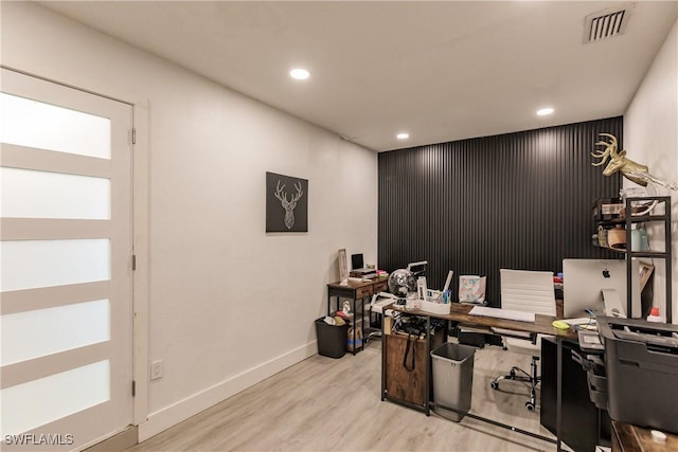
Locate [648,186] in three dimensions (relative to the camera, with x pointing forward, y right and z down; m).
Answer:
(2.48, 2.26, -0.29)

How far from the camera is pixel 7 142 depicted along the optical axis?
5.86 ft

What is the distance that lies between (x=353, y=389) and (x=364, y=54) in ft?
9.06

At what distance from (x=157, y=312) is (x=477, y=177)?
3902 mm

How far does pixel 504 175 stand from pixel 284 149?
108 inches

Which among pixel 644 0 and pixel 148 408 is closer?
pixel 644 0

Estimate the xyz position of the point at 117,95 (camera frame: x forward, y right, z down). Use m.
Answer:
(2.19, -1.43, -0.84)

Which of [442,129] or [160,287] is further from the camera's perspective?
[442,129]

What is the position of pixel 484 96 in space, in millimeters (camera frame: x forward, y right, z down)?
(3078, 1318, -1169)

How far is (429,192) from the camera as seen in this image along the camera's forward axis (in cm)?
481

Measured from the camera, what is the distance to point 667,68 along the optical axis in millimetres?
2080

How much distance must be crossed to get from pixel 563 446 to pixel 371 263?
10.5 feet

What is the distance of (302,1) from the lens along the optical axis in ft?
5.92

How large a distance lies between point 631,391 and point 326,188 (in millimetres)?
3331

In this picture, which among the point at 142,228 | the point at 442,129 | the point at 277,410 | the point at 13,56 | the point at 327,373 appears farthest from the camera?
the point at 442,129

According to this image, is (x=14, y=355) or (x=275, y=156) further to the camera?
(x=275, y=156)

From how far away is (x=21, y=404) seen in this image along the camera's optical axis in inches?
72.6

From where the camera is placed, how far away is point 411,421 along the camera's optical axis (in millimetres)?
2557

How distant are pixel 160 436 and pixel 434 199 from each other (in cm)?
397

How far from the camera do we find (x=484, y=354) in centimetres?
393

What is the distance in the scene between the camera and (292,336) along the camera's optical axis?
3.64 meters

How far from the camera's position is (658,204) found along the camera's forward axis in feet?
7.85

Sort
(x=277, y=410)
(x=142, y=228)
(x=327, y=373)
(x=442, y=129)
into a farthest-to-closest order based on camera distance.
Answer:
1. (x=442, y=129)
2. (x=327, y=373)
3. (x=277, y=410)
4. (x=142, y=228)
